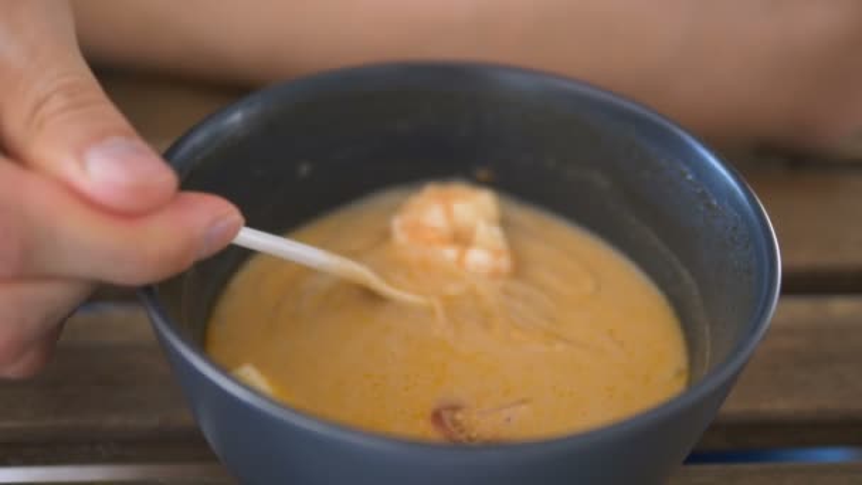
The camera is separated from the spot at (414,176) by 42 centimeters.
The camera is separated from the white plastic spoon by 36 centimeters.
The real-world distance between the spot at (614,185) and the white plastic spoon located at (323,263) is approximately 9 centimeters.
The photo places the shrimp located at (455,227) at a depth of 39 centimeters.
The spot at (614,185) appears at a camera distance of 39 centimeters.
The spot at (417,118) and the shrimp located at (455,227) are 3 centimeters apart.
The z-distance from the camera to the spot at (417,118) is 40 centimeters.
